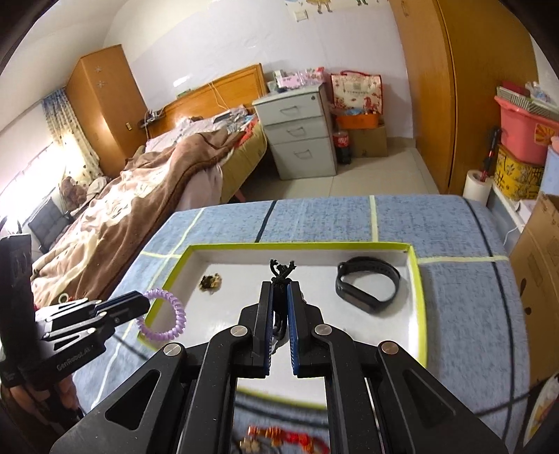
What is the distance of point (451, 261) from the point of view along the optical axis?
17.8 cm

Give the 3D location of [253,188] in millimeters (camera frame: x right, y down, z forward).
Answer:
(-169, -326, 1474)

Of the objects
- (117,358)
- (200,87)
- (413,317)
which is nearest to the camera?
(413,317)

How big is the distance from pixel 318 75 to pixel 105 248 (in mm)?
1484

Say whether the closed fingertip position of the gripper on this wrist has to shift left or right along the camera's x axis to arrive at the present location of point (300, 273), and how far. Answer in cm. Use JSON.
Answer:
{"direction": "right", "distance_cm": 2.3}

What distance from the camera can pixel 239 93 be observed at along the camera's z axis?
1387 mm

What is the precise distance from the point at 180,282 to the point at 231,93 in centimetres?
165.8

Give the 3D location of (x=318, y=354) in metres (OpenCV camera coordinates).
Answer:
(0.014, 0.042, 0.067)

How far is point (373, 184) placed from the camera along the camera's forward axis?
1154 mm

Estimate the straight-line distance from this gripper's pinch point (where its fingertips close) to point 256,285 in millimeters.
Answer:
117

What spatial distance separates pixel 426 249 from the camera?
0.662ft

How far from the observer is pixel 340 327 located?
17.7 centimetres

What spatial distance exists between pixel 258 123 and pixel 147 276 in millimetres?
1222

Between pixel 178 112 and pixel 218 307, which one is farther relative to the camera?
pixel 178 112

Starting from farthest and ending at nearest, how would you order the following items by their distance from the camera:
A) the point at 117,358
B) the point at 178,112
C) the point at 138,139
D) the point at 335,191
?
the point at 138,139 > the point at 178,112 > the point at 335,191 > the point at 117,358

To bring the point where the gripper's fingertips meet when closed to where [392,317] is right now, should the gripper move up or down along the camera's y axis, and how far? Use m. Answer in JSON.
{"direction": "down", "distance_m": 0.039}

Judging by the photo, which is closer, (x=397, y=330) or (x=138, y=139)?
(x=397, y=330)

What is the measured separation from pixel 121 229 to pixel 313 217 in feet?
2.326

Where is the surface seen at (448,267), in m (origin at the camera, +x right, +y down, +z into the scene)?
(0.183, 0.035, 0.176)

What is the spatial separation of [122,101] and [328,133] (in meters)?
2.123

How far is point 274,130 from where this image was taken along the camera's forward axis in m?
1.182

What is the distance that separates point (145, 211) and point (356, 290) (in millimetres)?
752

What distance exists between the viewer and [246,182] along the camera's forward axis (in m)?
1.583

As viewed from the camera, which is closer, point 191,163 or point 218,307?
point 218,307

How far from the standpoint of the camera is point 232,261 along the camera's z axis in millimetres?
275

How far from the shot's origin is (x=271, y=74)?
51.81 inches

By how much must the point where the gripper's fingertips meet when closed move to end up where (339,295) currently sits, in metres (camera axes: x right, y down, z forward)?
(0.058, 0.022, 0.066)
